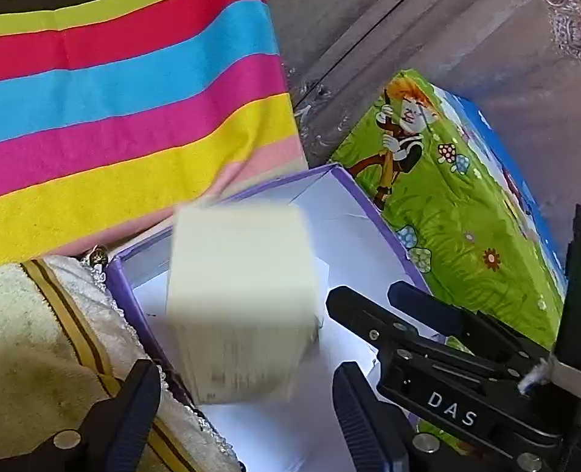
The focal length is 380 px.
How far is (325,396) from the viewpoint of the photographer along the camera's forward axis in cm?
37.8

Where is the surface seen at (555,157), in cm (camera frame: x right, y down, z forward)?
(82.3, -25.6, 92.9)

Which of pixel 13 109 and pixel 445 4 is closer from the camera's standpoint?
pixel 13 109

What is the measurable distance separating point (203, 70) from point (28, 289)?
24.5 centimetres

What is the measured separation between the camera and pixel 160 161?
0.844 ft

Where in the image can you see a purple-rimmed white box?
(352,345)

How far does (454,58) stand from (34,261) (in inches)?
38.00

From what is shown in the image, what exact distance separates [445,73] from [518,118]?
319 mm

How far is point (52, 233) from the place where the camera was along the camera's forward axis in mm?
179

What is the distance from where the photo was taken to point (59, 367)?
0.347 ft

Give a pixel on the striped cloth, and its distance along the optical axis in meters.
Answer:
[68, 30], 0.265 meters

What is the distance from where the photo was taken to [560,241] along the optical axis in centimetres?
100.2

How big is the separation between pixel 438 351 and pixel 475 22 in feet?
3.022

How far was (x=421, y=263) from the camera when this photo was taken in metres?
0.670

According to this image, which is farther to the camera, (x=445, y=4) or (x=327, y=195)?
(x=445, y=4)

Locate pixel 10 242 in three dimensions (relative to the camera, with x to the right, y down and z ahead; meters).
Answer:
(-0.148, 0.000, 0.159)

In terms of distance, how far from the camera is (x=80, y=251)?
0.622 feet

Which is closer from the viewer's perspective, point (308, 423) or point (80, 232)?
point (80, 232)

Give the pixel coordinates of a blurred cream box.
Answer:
(240, 316)

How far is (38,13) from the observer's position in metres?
0.253
